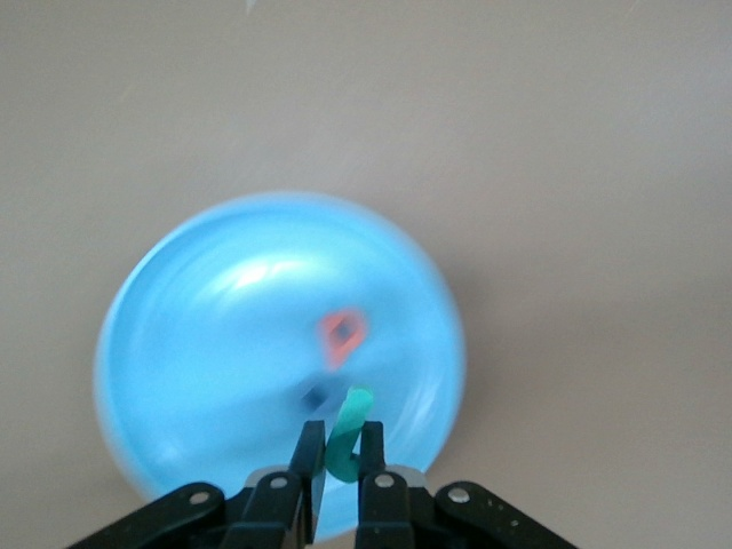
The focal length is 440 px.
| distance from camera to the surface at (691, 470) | 30.7 cm. |
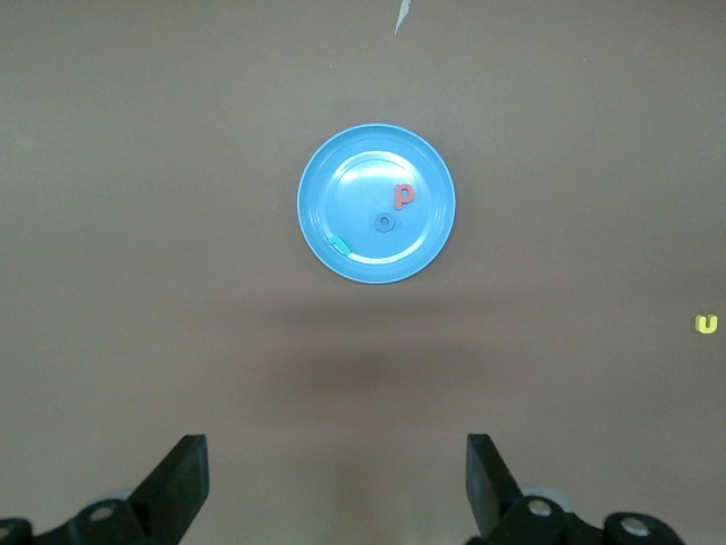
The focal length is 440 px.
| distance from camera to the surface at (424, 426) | 61.8 cm. |
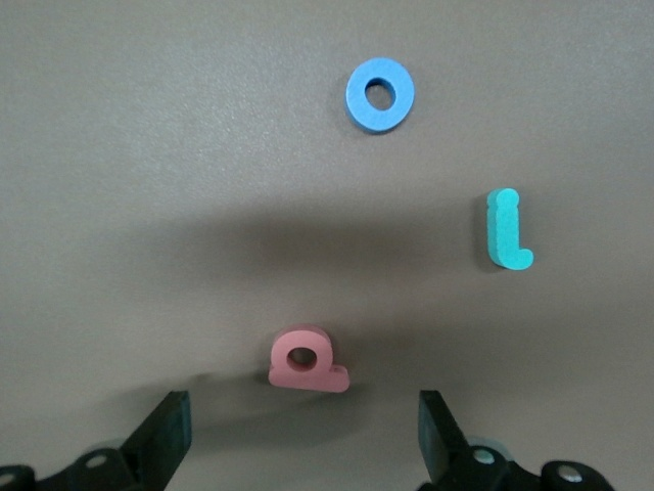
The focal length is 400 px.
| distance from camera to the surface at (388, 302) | 16.2 cm. |
